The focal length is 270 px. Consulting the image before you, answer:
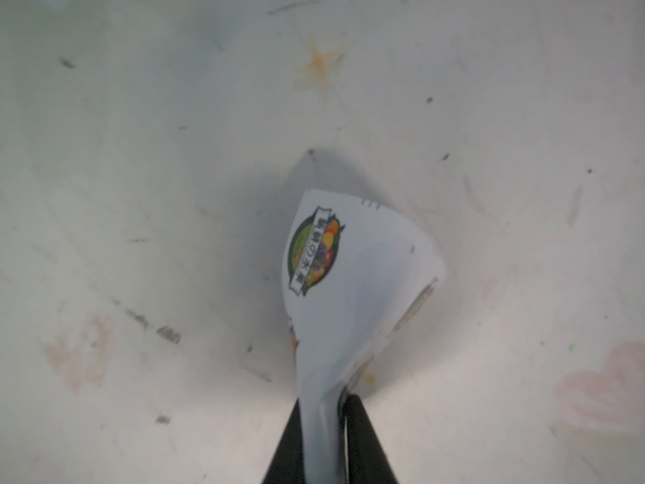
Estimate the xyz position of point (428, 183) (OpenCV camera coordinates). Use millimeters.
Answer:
(35, -18, 92)

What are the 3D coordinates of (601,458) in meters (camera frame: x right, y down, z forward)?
(0.103, 0.074, 0.098)

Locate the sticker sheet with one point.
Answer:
(362, 267)

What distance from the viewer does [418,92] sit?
3.52 inches

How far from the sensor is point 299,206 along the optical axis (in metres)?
0.091

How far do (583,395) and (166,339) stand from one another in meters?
0.153

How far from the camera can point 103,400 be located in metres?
0.104

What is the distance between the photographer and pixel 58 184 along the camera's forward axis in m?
0.097

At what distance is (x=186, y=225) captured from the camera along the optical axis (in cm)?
9.7

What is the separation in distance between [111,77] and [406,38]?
0.320 feet

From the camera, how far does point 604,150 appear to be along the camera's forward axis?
0.088m

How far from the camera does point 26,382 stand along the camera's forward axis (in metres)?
0.105

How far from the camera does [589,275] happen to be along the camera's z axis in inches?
3.62
